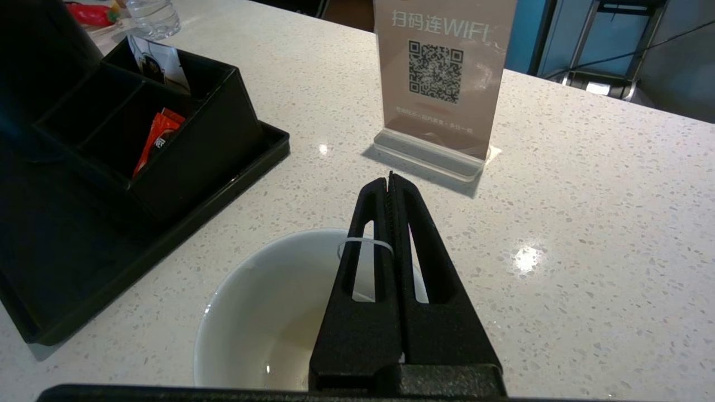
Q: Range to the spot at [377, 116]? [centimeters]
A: It's 37 centimeters away.
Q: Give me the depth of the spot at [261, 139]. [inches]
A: Maybe 13 inches.
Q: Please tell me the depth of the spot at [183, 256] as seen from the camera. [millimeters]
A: 283 millimeters from the camera.
